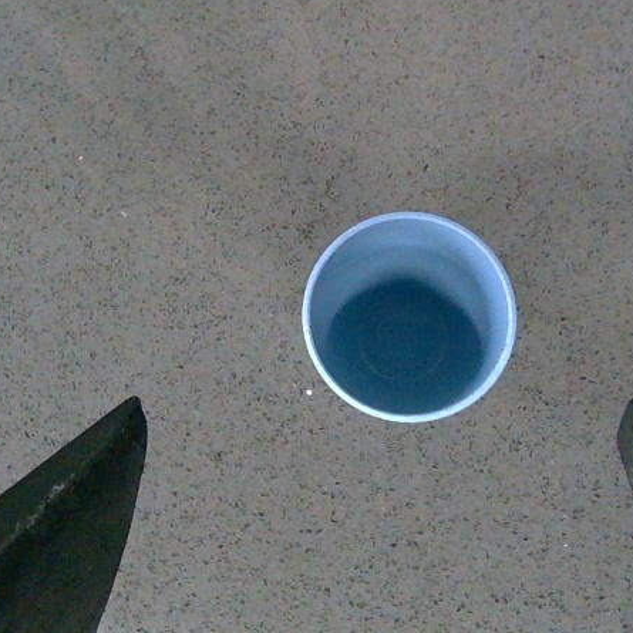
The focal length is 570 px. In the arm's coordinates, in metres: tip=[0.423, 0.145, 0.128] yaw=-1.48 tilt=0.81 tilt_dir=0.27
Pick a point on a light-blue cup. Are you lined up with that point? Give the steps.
Light-blue cup: at (407, 305)
Spot straight below the gripper: (407, 445)
Offset right in the picture ≈ 0.002 m
Offset up in the picture ≈ 0.073 m
Picture right, in the arm's axes = (cos(yaw), sin(yaw)) = (cos(-1.48), sin(-1.48)) = (0.091, -0.996)
Picture up, in the arm's axes = (-sin(yaw), cos(yaw)) = (0.996, 0.091)
Move = offset right × picture right + offset up × picture up = 0.002 × (0.091, -0.996) + 0.073 × (0.996, 0.091) = (0.073, 0.005) m
Goal = tip + move = (0.423, 0.145) + (0.073, 0.005) = (0.496, 0.150) m
Distance to move = √(0.073² + 0.005²) = 0.073 m
Lined up (within 0.02 m)? 0.073 ≥ 0.02, so no
